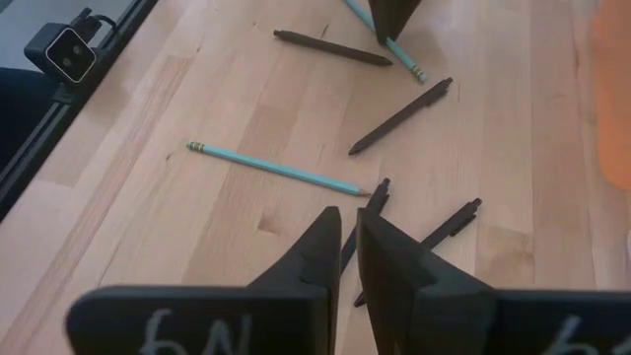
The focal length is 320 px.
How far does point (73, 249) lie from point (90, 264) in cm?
2.3

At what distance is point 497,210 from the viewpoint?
0.945ft

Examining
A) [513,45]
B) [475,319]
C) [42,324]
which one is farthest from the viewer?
[513,45]

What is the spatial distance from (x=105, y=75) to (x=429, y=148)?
0.37 meters

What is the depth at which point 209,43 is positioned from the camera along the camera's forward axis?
38.4 centimetres

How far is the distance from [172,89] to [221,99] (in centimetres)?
5.9

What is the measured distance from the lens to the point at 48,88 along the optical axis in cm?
35.0

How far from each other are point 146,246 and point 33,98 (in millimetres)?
229

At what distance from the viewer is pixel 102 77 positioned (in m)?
0.36

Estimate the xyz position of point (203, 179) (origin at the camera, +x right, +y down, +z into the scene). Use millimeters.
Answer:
(-106, 3, 304)

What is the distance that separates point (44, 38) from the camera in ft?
1.04

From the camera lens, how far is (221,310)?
1.41 inches

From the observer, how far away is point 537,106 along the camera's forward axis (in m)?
0.34

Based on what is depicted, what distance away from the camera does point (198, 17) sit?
40.5cm

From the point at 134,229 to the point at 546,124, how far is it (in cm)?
41.5

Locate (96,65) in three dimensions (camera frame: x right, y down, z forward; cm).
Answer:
(-24.6, -12.6, 35.7)

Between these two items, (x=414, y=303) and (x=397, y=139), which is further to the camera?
(x=397, y=139)

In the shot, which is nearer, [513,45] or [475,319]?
[475,319]

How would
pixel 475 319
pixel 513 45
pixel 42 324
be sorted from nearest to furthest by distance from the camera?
pixel 475 319 → pixel 42 324 → pixel 513 45

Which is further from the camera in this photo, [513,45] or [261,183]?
[513,45]

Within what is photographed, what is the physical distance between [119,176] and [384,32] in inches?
12.54

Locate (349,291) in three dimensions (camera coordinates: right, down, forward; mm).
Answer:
(28, 93, 260)

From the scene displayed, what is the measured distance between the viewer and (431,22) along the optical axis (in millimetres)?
393
